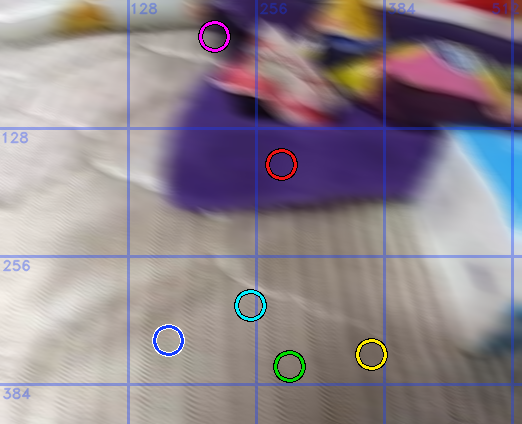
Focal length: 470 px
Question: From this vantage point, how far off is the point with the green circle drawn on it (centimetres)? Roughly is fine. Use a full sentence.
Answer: The camera is separated from the point with the green circle drawn on it by 17 centimetres.

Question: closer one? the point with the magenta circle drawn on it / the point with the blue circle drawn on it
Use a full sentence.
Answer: Of the two, the point with the magenta circle drawn on it and the point with the blue circle drawn on it, the one nearest the camera is the point with the blue circle drawn on it.

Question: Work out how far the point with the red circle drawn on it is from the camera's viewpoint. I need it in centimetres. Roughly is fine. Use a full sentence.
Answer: The depth of the point with the red circle drawn on it is 21 centimetres.

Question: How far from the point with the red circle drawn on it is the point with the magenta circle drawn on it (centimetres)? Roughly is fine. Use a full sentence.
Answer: The point with the magenta circle drawn on it and the point with the red circle drawn on it are 21 centimetres apart.

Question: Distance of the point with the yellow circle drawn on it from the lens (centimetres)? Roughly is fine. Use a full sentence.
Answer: The camera depth at the point with the yellow circle drawn on it is 17 centimetres.

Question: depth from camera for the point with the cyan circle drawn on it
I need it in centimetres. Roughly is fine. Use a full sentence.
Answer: The distance between the lens and the point with the cyan circle drawn on it is 19 centimetres.

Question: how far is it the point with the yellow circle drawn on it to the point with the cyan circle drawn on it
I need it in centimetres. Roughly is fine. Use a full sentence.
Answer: The real-world distance between the point with the yellow circle drawn on it and the point with the cyan circle drawn on it is approximately 5 centimetres.

